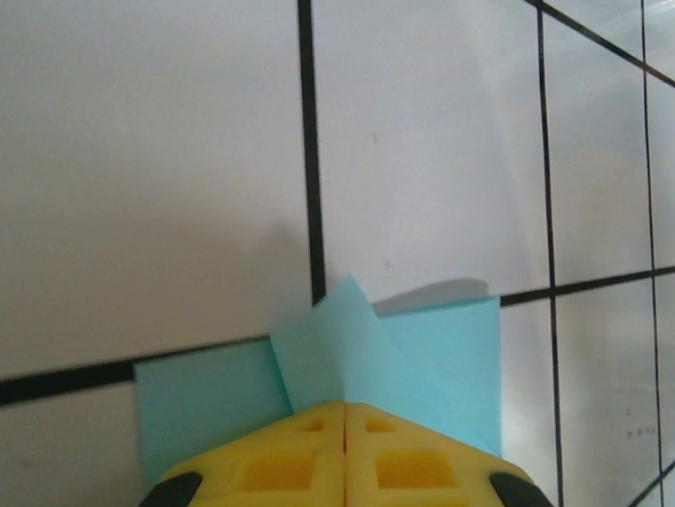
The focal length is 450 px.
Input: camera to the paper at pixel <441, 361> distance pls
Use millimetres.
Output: 116 mm.
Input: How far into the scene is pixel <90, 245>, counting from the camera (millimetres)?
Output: 69 mm.
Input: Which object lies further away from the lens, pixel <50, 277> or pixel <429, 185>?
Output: Pixel <429, 185>.
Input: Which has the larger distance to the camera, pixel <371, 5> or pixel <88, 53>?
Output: Pixel <371, 5>.
